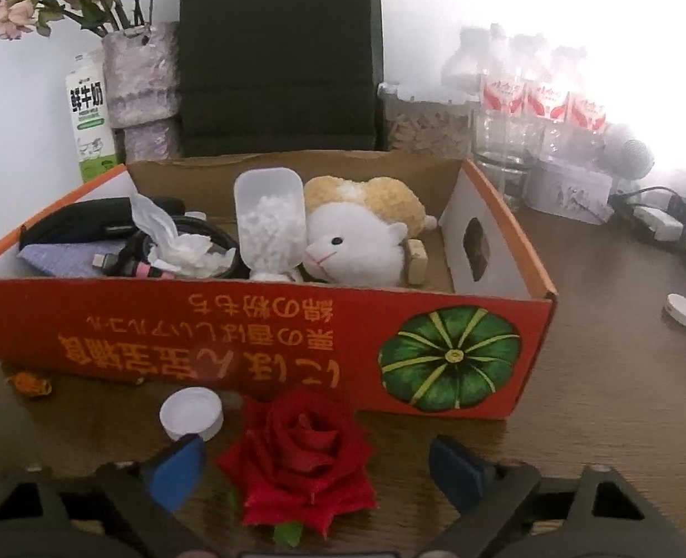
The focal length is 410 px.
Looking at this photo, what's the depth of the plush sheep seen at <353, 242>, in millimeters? 250 mm.
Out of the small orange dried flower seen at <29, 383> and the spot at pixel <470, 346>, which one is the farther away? The small orange dried flower seen at <29, 383>.
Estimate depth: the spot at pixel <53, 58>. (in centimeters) 57.5 cm.
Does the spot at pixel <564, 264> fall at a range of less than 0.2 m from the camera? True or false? False.
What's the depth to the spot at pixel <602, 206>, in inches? 16.8 in.
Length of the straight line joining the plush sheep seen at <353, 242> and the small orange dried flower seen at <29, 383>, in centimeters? 21.3 cm.
